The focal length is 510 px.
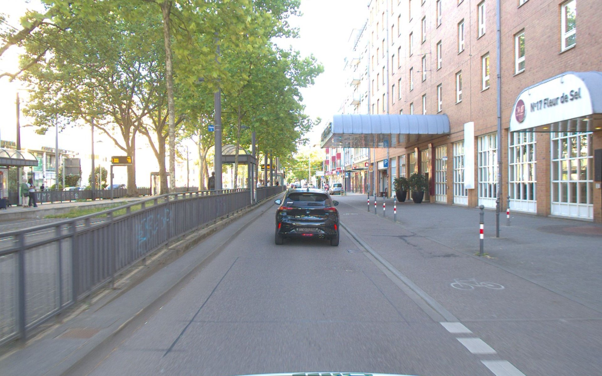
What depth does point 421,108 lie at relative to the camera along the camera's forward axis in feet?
127

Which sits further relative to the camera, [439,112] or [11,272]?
[439,112]

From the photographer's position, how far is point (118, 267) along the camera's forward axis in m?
6.62

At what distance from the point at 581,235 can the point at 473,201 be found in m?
15.0

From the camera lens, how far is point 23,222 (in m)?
21.1

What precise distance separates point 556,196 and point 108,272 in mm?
18604

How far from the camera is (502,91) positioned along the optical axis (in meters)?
24.1

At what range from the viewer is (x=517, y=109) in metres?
16.4

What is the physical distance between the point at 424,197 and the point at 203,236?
2955 centimetres

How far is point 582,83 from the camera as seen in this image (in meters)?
12.8

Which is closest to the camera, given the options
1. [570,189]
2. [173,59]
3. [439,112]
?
[173,59]

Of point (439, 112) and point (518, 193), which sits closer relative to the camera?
point (518, 193)

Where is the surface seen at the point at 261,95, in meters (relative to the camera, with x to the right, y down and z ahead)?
(-2.13, -4.15, 24.51)

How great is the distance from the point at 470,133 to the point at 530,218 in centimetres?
977

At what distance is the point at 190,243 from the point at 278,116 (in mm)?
13811

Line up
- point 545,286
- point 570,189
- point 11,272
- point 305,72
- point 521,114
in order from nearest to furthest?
point 11,272
point 545,286
point 521,114
point 570,189
point 305,72

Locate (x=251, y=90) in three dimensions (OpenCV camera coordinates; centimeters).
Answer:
(-263, -440, 2464)

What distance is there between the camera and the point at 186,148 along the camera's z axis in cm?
6706

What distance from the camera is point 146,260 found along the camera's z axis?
7.86 metres

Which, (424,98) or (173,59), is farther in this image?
(424,98)

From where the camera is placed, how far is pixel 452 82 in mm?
31432

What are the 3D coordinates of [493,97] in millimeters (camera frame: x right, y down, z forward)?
(9333, -4163, 25257)

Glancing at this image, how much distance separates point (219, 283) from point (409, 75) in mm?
37391
